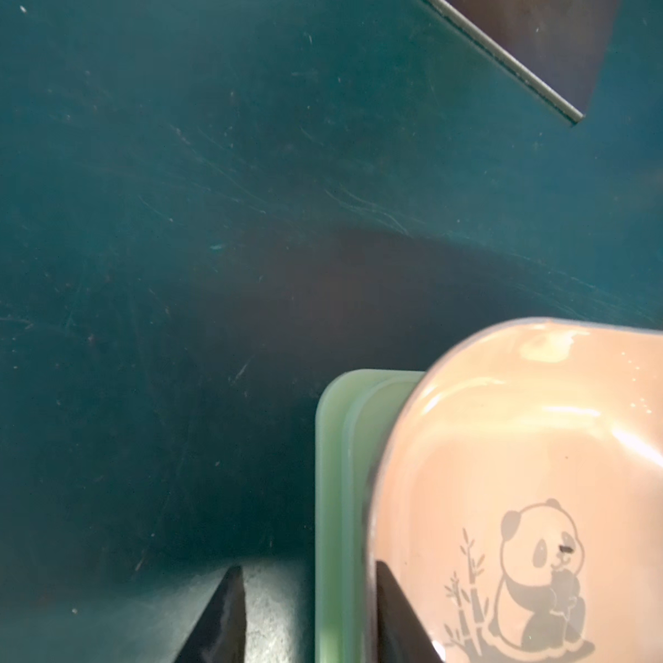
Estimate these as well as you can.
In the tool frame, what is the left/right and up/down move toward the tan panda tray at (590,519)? right 11.3 centimetres / down 3.1 centimetres
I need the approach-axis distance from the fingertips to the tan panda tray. 4.2 centimetres
